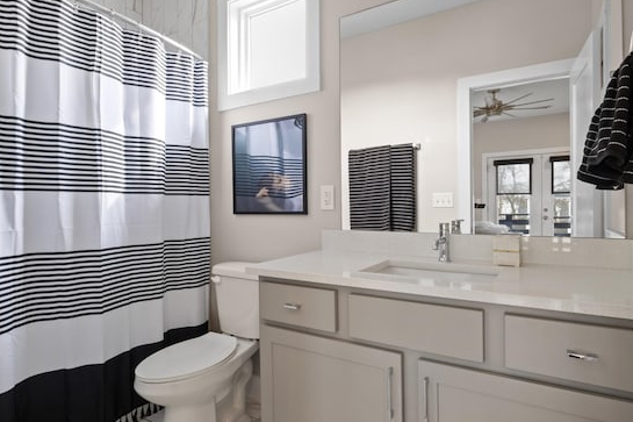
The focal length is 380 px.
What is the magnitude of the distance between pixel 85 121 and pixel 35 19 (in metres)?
0.44

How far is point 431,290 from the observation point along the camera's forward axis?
1.11m

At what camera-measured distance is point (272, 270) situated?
1.41m

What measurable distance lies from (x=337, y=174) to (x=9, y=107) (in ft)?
4.60

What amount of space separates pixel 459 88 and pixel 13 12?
72.8 inches

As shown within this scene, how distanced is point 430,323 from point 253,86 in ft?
6.03

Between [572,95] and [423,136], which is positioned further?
[423,136]

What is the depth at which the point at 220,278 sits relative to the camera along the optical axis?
2064mm

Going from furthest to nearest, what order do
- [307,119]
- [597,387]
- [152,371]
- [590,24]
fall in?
[307,119], [152,371], [590,24], [597,387]

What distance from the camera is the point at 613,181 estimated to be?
3.83 ft

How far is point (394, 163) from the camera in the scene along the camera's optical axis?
1.75 metres

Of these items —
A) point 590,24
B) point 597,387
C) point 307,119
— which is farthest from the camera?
point 307,119

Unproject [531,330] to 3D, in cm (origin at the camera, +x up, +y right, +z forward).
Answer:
(-31, 57, 99)

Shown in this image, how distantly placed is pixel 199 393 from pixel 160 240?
845 mm

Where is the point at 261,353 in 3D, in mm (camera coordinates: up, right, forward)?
(-566, -215, 1511)

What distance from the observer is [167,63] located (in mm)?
2157

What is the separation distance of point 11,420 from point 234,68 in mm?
2011

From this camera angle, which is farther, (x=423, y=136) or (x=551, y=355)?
(x=423, y=136)

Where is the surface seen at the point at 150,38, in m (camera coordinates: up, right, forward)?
(0.93, -0.89, 2.04)

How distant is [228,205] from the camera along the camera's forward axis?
2.34 metres

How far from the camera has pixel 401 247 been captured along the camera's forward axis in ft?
5.65

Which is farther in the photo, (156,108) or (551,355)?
(156,108)

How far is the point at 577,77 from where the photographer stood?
1366mm
